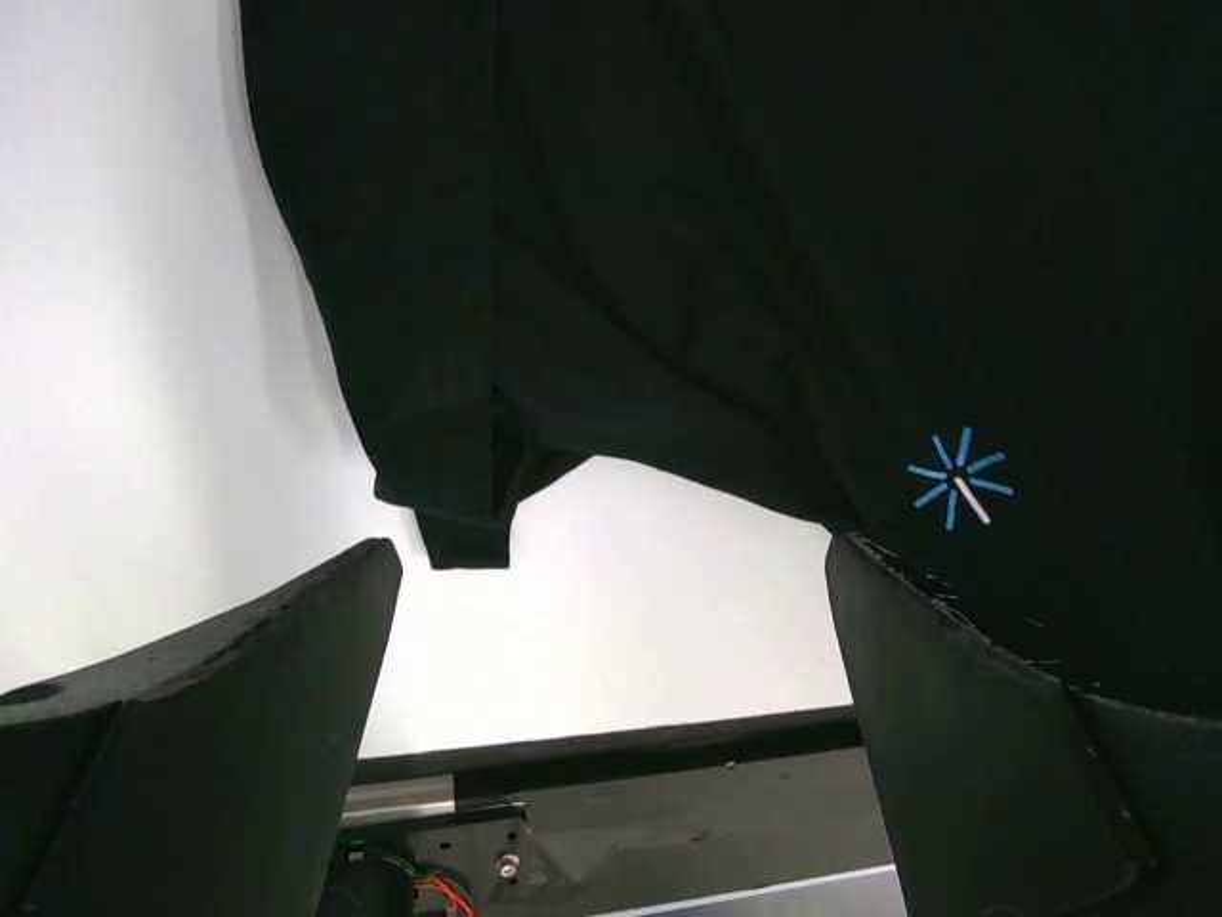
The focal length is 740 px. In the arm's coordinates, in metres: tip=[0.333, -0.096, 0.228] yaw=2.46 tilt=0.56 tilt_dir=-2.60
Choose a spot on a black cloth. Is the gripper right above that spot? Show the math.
Black cloth: pixel (812, 258)
Where the gripper would land: (517, 352)
Gap right in the picture ~ 0.141 m
Gap up in the picture ~ 0.036 m
Picture right, in the arm's axes = (cos(yaw), sin(yaw)) = (cos(2.46), sin(2.46)) = (-0.777, 0.630)
Picture up, in the arm's axes = (-sin(yaw), cos(yaw)) = (-0.630, -0.777)
Move = gap right * picture right + gap up * picture up = 0.141 * (-0.777, 0.630) + 0.036 * (-0.630, -0.777) = (-0.132, 0.061) m
Target = tip + move = (0.333, -0.096) + (-0.132, 0.061) = (0.201, -0.035) m
Length of the move = sqrt((-0.132)**2 + 0.061**2) = 0.145 m
Lined up (within 0.02 m)? 0.145 >= 0.02, so no
